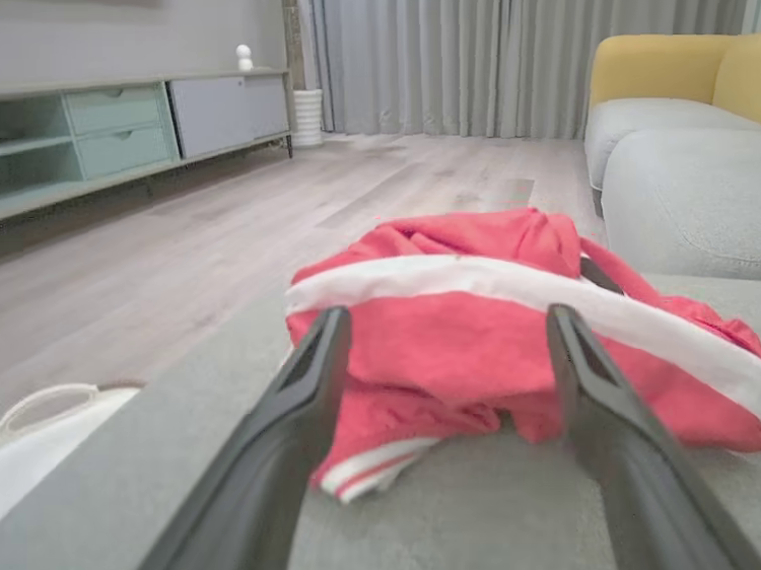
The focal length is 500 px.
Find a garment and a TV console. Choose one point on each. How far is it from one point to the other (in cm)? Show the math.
Garment: pixel (507, 342), depth ~ 20.3 cm
TV console: pixel (49, 149), depth ~ 165.7 cm
Difference across the image ~ 146.7 cm
Depth difference = 165.7 - 20.3 = 145.4 cm
Straight-line distance = sqrt(difference across the image**2 + depth difference**2) = sqrt(146.7**2 + 145.4**2) = 206.5 cm
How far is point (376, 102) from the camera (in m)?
3.776
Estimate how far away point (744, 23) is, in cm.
307.7
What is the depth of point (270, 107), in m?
2.662
